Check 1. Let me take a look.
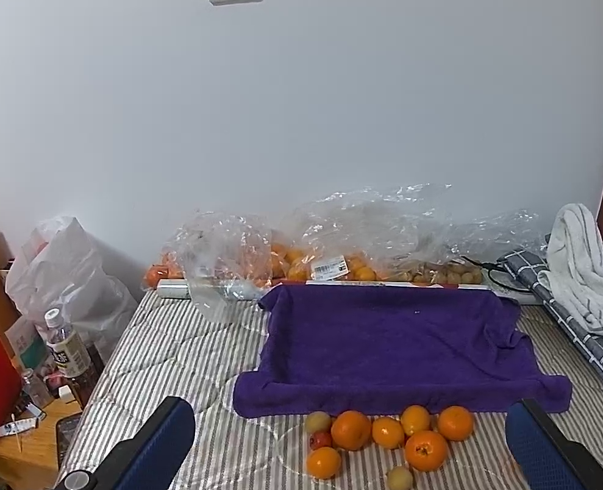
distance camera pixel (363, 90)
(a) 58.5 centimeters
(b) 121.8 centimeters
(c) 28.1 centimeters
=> a
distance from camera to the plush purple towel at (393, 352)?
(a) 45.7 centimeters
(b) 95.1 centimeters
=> a
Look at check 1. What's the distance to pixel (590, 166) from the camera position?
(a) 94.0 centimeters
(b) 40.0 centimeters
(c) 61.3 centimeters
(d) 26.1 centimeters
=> c
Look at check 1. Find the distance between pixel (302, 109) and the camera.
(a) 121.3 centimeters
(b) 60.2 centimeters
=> b
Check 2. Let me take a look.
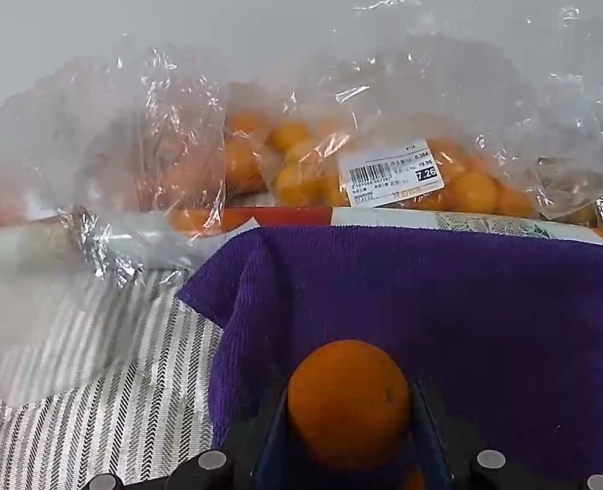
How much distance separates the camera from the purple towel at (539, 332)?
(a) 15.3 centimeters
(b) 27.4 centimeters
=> a
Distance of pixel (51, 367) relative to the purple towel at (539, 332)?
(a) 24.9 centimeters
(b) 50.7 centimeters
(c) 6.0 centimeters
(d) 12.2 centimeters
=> a
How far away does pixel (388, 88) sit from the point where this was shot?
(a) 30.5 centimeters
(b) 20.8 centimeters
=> b
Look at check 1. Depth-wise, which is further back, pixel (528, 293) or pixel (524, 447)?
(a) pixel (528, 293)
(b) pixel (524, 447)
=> a
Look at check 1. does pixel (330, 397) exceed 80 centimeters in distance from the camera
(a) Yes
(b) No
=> b
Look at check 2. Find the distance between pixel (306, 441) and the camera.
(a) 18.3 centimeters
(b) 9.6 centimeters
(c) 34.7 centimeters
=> b
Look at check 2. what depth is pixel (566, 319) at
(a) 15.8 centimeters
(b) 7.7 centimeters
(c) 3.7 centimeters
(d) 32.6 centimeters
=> a
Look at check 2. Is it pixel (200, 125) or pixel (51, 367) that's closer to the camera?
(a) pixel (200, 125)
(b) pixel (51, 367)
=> b
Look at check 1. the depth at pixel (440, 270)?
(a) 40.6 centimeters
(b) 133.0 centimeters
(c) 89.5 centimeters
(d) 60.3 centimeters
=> d
